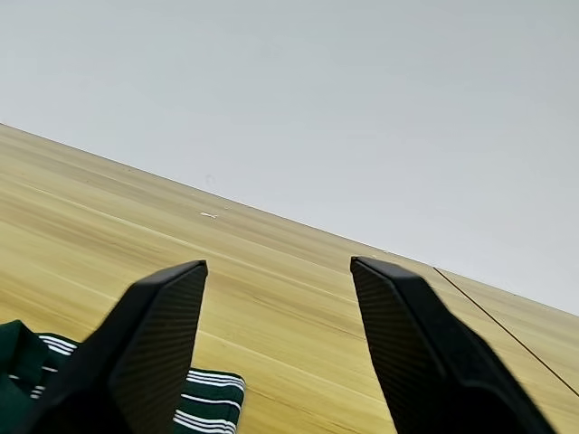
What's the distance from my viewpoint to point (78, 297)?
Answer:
24.1 centimeters from the camera.
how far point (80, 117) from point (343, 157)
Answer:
Looks like 61.7 centimeters.
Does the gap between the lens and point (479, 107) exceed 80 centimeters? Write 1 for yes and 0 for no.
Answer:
0
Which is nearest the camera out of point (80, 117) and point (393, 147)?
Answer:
It looks like point (393, 147) is nearer.
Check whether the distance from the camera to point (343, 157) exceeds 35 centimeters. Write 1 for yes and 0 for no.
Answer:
1
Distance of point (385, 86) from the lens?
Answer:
It's about 50.1 centimeters away.
